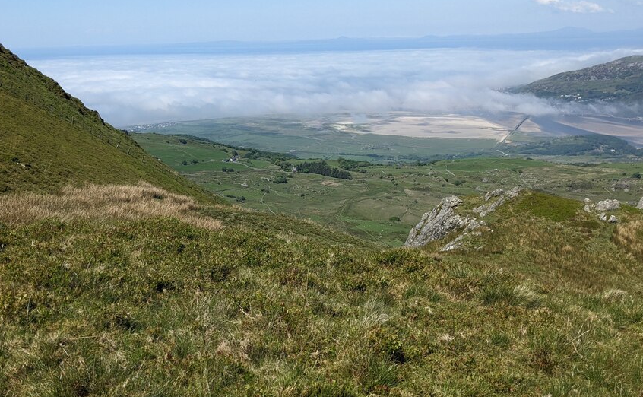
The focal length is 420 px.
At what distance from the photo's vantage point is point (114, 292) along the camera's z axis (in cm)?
857

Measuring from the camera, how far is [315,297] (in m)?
9.64

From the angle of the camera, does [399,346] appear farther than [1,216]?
No

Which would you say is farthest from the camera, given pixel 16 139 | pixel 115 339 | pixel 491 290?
pixel 16 139

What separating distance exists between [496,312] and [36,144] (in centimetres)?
4216

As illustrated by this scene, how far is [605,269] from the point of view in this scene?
66.2 ft

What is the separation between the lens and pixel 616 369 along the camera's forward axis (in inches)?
296

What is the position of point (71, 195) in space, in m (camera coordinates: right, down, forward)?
(-14.75, -0.20, 24.22)

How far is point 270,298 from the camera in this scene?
9.16 meters

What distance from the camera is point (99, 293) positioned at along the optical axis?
8.50 metres

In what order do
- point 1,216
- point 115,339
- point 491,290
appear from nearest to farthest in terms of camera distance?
point 115,339
point 491,290
point 1,216

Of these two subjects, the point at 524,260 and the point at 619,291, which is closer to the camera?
the point at 619,291

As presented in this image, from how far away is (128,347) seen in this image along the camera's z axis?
6595 millimetres

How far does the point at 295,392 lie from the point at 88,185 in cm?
3313

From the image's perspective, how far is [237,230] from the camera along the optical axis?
53.1ft

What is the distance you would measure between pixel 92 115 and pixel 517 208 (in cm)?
6187

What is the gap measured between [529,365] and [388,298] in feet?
11.3

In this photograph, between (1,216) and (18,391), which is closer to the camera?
(18,391)

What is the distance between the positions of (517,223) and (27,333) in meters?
24.3

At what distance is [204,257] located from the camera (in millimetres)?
11810

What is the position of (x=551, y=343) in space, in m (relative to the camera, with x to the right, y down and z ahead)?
(4.20, 2.66, 8.02)

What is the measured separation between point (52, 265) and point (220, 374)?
5.69 meters

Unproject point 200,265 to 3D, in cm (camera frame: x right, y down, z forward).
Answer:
(-321, 176, 1102)
